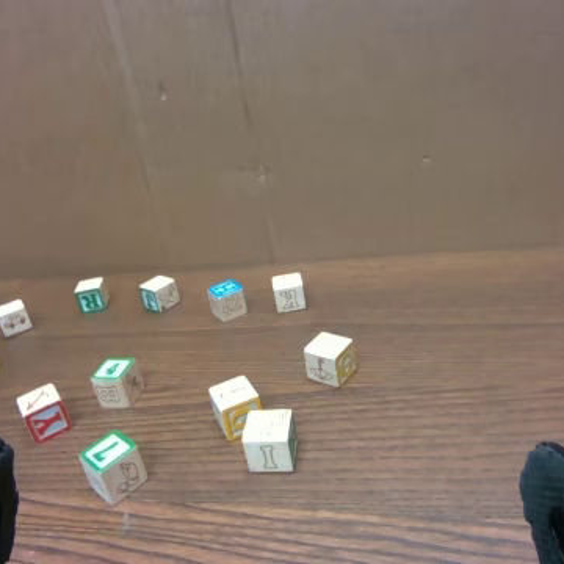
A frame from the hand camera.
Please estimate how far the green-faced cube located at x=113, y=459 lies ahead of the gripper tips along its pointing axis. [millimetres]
177 millimetres

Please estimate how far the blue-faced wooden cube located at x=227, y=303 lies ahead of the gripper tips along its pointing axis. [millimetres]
398 millimetres

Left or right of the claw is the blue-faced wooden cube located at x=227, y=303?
Left

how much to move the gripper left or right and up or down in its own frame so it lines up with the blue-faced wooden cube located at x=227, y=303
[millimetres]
Left: 58 millimetres and down: 170 millimetres

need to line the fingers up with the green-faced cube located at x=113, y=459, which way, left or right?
Left

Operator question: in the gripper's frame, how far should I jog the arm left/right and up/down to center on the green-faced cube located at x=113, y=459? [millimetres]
Left: 109 millimetres and down: 171 millimetres

